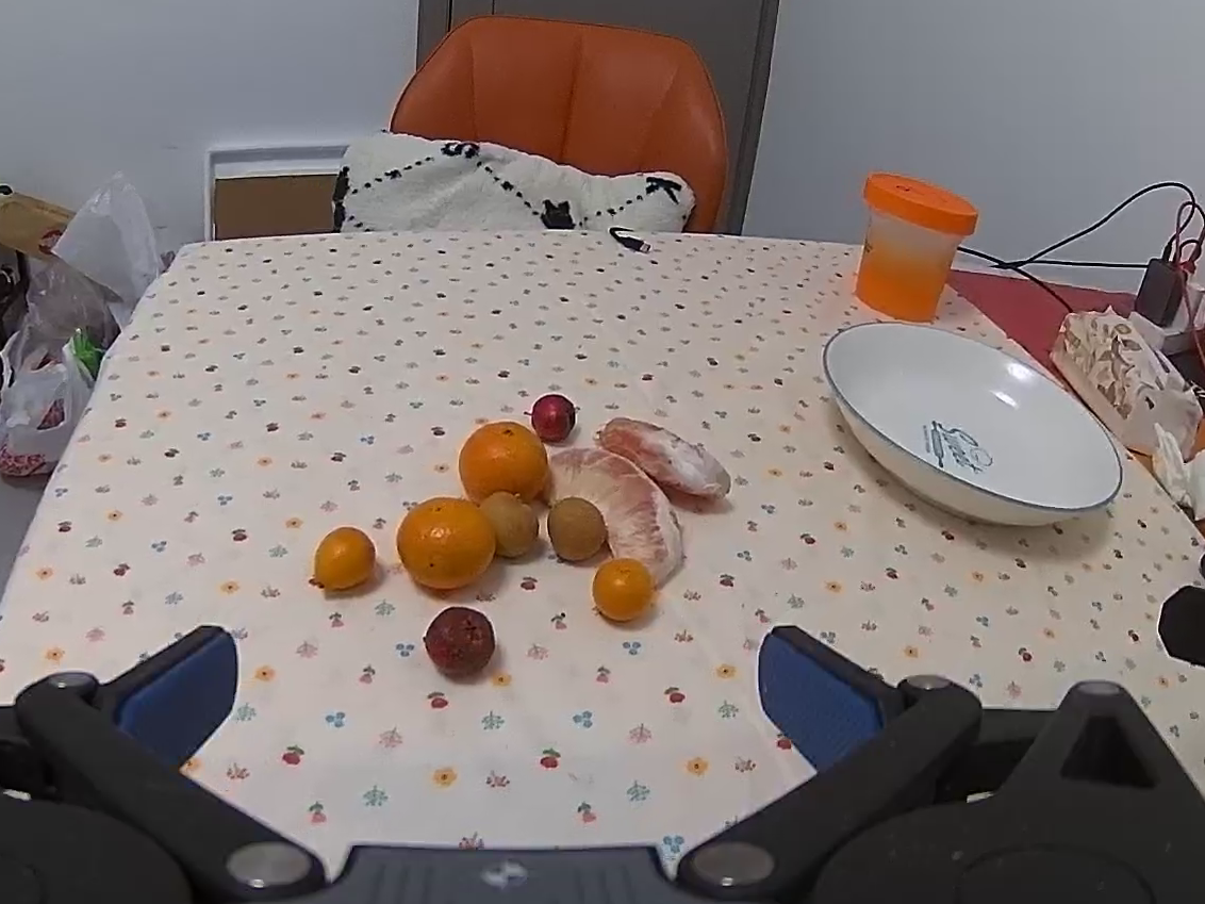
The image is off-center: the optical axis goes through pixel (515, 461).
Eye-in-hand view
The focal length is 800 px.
Input: Estimate where the orange-lidded jar is relative to the camera in 3D, returning x, y, z in centimetres with axes x right, y down, z forward.
Output: (32.8, -17.2, 55.8)
